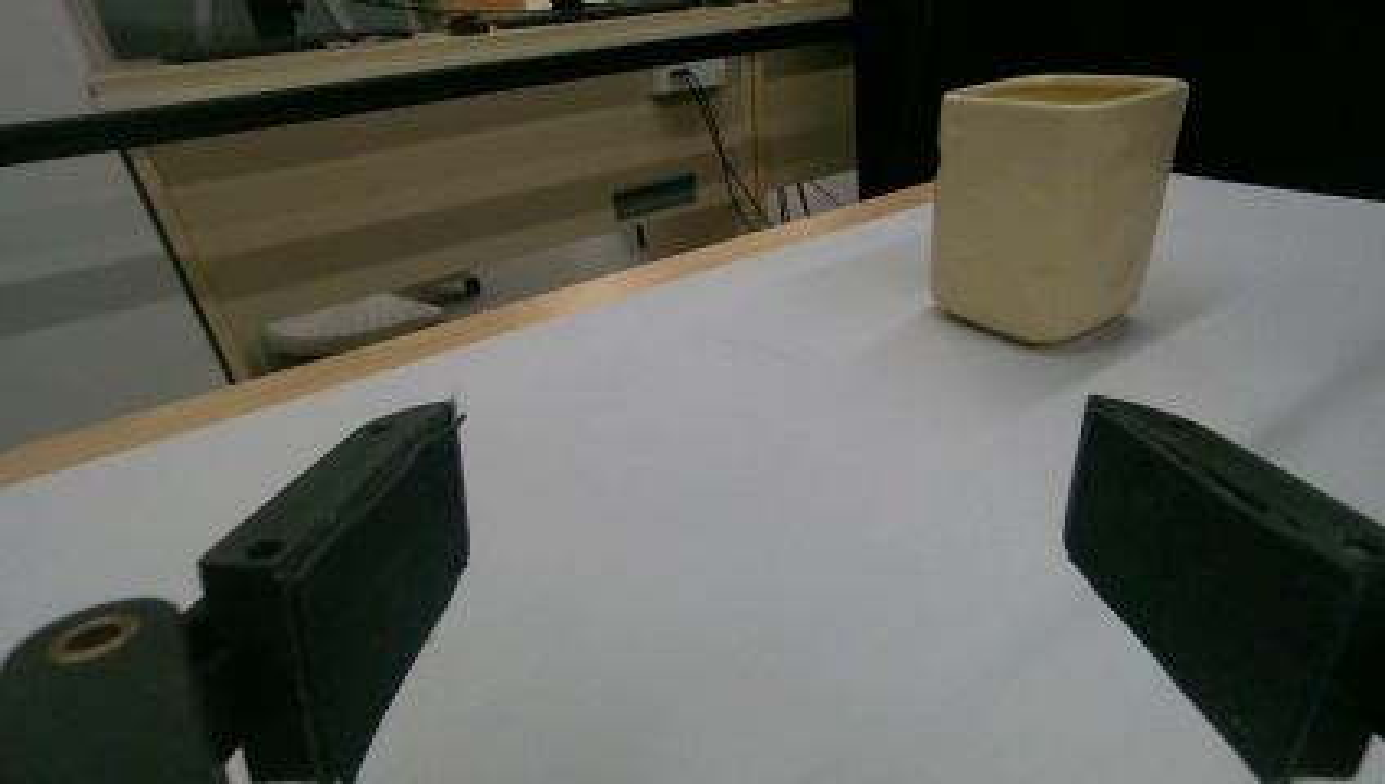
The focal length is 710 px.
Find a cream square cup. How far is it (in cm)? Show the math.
Pixel: (1056, 142)
Edges: (934, 197), (1162, 215)
Span in the image = √((1162 − 934)² + (215 − 197)²) = 229 px
Real span ≈ 10.1 cm
Distance from the camera = focal length × real span ÷ span in the image = 710 × 10.1 ÷ 229 = 31.3 cm
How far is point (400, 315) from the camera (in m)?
1.769
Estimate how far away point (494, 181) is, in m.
1.375
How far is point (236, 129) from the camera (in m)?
0.885
